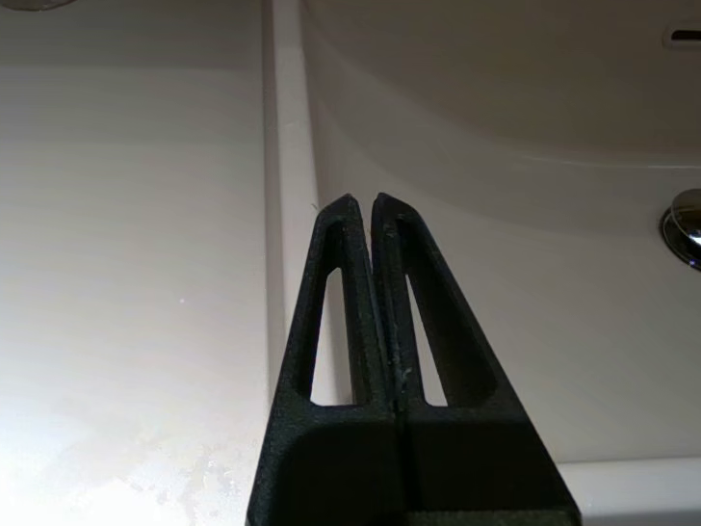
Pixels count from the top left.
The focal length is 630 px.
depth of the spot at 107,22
17.8 in

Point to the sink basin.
608,352

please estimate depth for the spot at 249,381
10.8 in

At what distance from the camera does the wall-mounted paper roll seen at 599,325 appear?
No wall-mounted paper roll in view, so I can't say.

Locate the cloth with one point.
I'd need a view that shows the cloth, and this one doesn't.

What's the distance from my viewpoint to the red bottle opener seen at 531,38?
I can't see the red bottle opener here.

